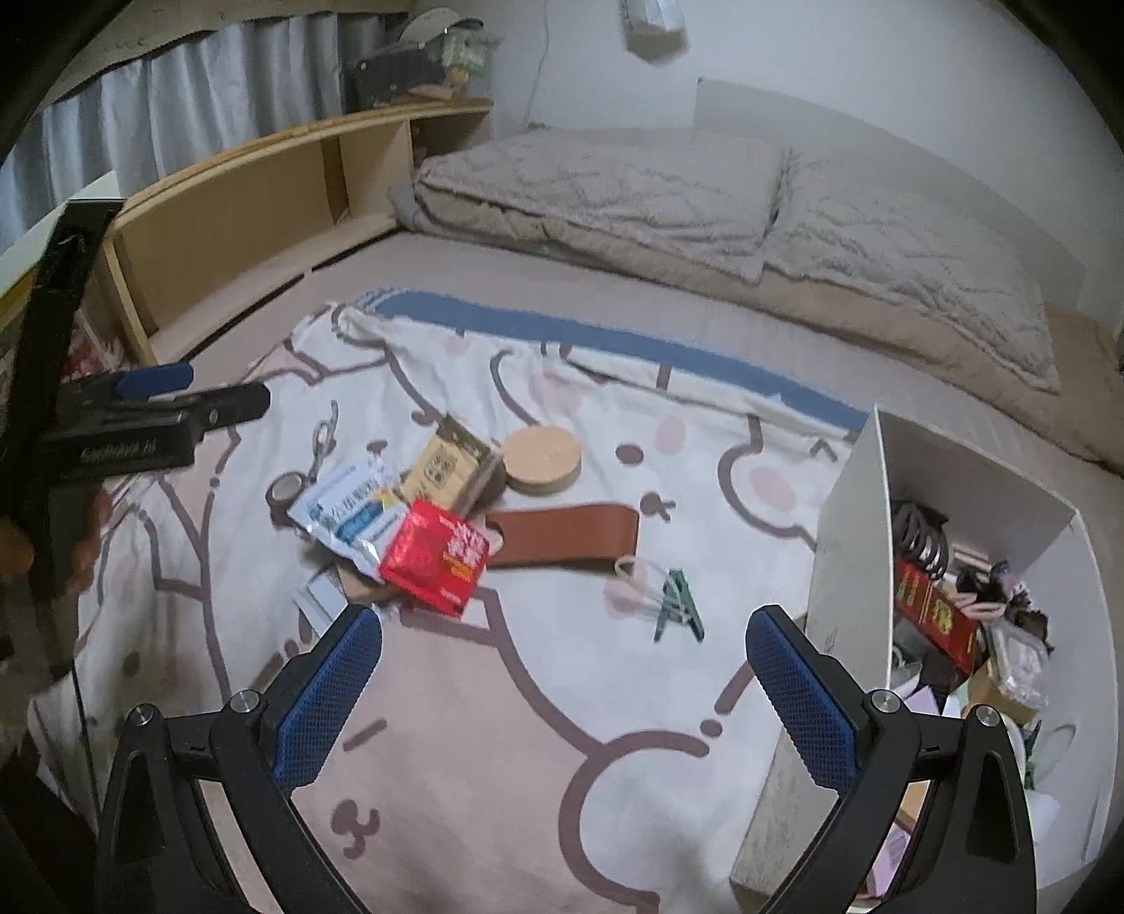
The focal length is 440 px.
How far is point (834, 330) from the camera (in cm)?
53.6
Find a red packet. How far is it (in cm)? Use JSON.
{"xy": [435, 557], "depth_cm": 26.6}
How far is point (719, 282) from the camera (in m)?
0.577
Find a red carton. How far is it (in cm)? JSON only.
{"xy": [919, 601], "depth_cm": 18.3}
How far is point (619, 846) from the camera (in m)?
0.169
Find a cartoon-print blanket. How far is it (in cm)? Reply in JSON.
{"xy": [525, 754], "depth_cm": 20.4}
